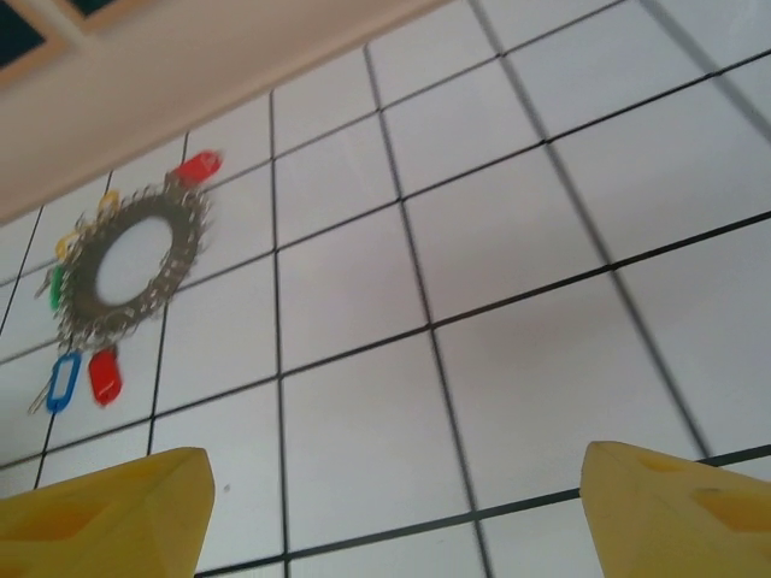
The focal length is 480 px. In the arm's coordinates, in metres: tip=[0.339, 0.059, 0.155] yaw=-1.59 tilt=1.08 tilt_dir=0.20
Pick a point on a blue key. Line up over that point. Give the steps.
Blue key: at (60, 379)
Going straight down, the gripper lands at: (521, 540)
Error right in the picture ≈ -0.336 m
Error up in the picture ≈ 0.127 m
Picture right, in the arm's axes = (cos(yaw), sin(yaw)) = (cos(-1.59), sin(-1.59)) = (-0.019, -1.000)
Picture up, in the arm's axes = (-sin(yaw), cos(yaw)) = (1.000, -0.019)
Move = error right × picture right + error up × picture up = -0.336 × (-0.019, -1.000) + 0.127 × (1.000, -0.019) = (0.133, 0.334) m
Goal = tip + move = (0.339, 0.059) + (0.133, 0.334) = (0.472, 0.393) m
Length of the move = √(0.133² + 0.334²) = 0.360 m
Lined up before the move (within 0.02 m)? 0.360 ≥ 0.02, so no
